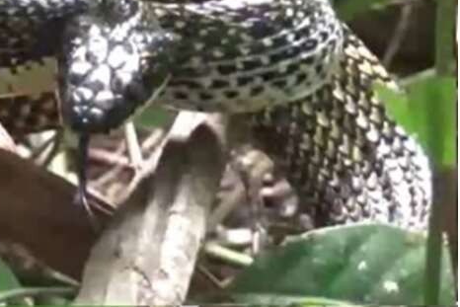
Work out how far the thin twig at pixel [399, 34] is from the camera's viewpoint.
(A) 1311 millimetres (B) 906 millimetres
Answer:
(A)
